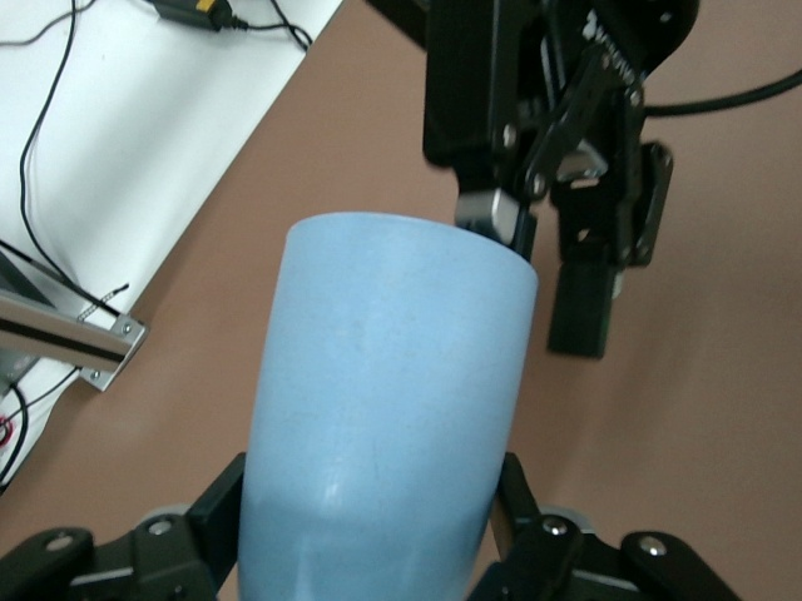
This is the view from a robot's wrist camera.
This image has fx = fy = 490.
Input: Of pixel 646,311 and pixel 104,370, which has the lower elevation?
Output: pixel 646,311
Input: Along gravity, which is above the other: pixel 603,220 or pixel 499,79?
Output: pixel 499,79
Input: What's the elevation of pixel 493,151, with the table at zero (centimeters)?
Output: 34.9
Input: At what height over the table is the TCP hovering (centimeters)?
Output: 29.8
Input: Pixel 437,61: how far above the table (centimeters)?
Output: 35.3
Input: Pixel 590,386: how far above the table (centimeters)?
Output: 0.0
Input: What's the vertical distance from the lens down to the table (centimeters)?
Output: 47.0
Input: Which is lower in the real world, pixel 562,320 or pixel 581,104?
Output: pixel 562,320
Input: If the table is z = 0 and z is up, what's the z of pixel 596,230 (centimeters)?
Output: 27.0
